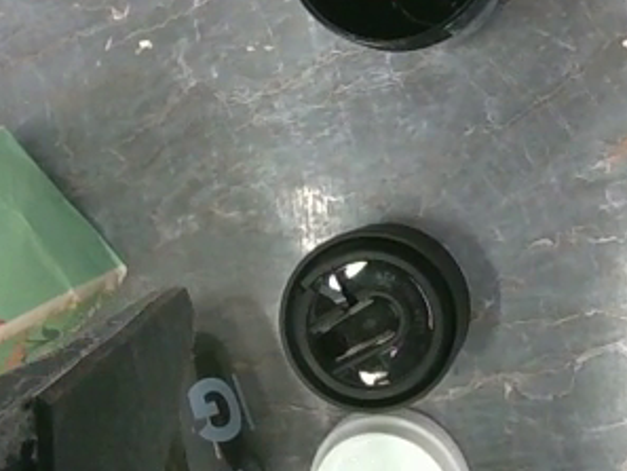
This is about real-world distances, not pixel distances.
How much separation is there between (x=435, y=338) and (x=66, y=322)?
0.20 metres

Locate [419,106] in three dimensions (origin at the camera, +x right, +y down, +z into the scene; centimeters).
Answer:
(5.6, -6.8, 43.2)

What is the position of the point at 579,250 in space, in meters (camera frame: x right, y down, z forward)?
(0.136, 0.008, 0.411)

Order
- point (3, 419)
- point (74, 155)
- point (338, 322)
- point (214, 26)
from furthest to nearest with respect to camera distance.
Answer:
point (74, 155)
point (214, 26)
point (338, 322)
point (3, 419)

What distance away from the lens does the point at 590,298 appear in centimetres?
41.1

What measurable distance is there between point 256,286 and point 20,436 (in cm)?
38.0

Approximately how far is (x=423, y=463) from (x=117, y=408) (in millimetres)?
332

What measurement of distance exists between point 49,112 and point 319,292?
0.22 meters

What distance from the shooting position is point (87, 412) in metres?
0.11

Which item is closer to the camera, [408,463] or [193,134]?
[408,463]

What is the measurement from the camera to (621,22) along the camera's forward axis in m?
0.39

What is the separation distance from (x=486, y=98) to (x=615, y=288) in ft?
0.39

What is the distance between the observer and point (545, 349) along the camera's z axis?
1.384ft

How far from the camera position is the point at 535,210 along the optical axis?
0.42m

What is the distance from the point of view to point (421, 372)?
393mm

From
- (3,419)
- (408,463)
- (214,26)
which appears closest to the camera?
(3,419)

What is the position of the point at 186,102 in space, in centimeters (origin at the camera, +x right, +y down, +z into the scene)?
(-7.0, -7.6, 47.8)

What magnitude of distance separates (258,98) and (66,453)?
0.37 m

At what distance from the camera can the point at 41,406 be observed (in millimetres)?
99

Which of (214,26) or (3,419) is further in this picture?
(214,26)

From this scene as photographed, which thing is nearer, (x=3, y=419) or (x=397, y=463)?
(x=3, y=419)

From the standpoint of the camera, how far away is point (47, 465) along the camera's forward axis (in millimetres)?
100

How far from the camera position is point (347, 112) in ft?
1.46
